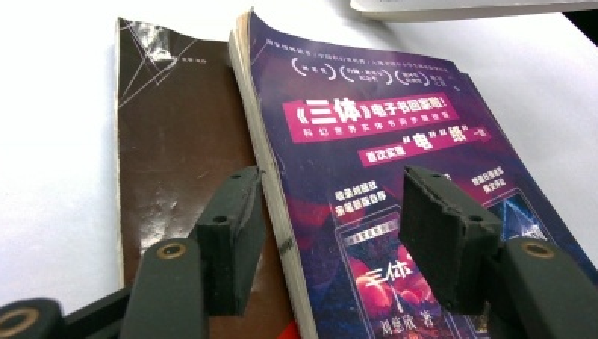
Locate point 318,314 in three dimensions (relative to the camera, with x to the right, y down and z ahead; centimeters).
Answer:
(0.7, 5.2, 11.9)

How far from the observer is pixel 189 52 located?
19.2cm

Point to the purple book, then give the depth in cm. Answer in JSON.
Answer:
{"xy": [394, 183], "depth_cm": 16.7}

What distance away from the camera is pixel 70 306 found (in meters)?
0.12

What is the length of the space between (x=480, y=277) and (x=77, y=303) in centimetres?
12.8

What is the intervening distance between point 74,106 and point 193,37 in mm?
77

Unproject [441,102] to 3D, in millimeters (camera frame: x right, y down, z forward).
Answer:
(98, -46, 222)

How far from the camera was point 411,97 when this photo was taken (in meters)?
0.21

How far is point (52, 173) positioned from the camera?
13.8cm

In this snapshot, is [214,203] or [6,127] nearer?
[214,203]

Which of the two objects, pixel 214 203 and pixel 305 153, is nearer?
pixel 214 203

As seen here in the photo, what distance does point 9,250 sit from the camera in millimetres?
119

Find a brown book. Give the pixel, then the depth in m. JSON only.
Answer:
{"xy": [173, 129], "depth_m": 0.161}

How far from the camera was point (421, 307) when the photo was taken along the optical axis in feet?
0.44

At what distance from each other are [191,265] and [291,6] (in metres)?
0.25

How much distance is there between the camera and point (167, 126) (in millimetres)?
161

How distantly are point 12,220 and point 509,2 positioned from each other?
0.994 ft

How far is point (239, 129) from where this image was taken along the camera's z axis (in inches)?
6.89

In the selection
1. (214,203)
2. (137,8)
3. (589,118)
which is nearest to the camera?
(214,203)
